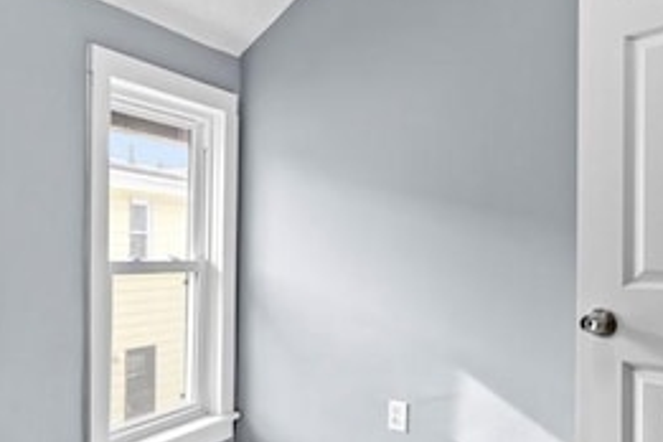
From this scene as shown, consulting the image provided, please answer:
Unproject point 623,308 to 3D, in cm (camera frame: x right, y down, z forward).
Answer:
(69, 22, 187)

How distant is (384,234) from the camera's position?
284 cm

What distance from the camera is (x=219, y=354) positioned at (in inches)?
118

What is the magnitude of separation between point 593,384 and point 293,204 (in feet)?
4.81

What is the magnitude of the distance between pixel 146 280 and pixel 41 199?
751 mm

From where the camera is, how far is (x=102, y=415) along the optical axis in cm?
225

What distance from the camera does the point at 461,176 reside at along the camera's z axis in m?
2.72

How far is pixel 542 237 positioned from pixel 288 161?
3.45 ft

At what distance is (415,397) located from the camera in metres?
2.78

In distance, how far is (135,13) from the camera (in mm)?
2505

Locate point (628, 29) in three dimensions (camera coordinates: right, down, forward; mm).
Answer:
(693, -461, 1912)

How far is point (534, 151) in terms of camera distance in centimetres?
262

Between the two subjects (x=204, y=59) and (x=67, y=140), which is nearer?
(x=67, y=140)

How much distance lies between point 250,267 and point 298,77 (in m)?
0.85

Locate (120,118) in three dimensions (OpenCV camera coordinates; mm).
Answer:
(-837, -404, 2619)

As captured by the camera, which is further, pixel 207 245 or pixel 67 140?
pixel 207 245

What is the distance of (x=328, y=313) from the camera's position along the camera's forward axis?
2.94 metres

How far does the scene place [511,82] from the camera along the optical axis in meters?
2.67

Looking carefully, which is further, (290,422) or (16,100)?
(290,422)

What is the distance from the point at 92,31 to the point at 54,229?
705 mm

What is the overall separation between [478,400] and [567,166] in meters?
0.89
